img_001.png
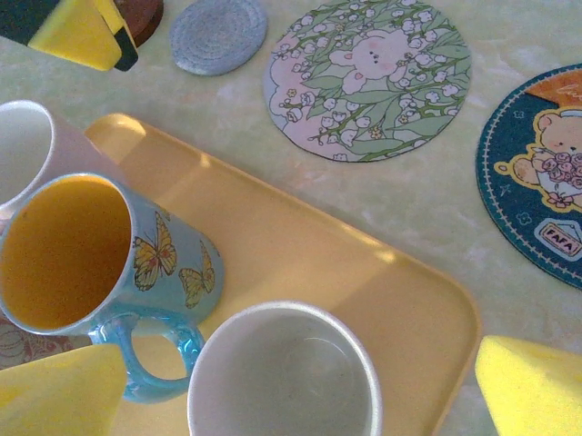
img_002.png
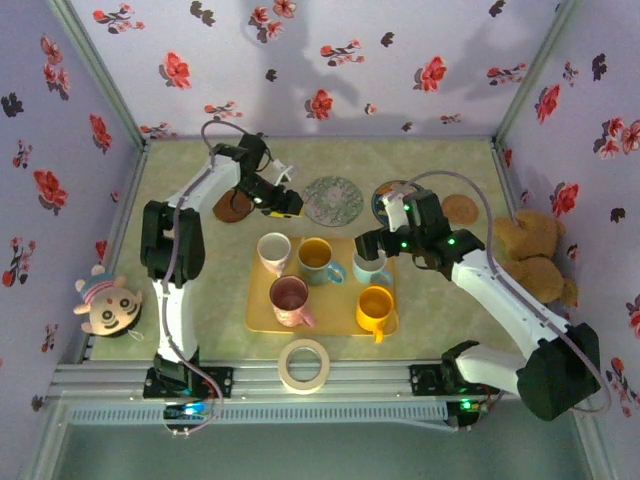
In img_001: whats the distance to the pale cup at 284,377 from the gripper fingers About 16 centimeters
